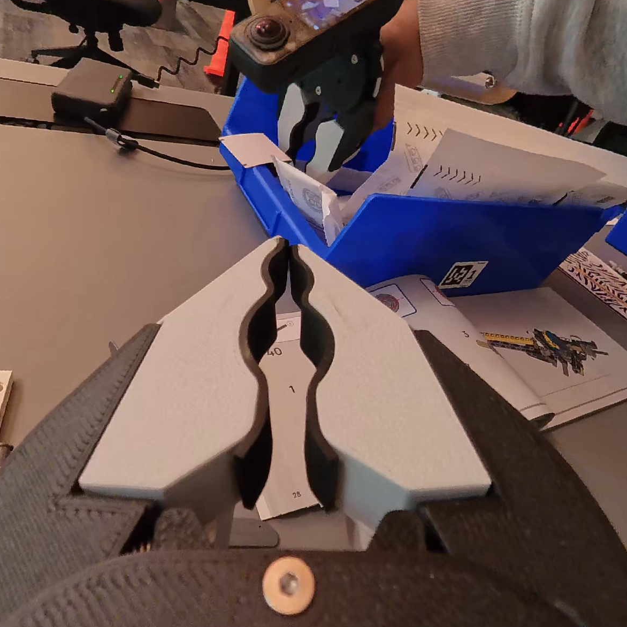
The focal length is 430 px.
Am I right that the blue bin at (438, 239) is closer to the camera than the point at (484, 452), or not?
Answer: No
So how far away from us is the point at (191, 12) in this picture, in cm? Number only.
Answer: 425.6
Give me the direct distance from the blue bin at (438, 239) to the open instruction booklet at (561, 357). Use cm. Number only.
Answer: 16.2
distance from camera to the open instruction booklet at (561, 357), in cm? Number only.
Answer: 36.9
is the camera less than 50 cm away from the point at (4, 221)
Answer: Yes
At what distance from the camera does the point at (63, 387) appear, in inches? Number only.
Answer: 8.3
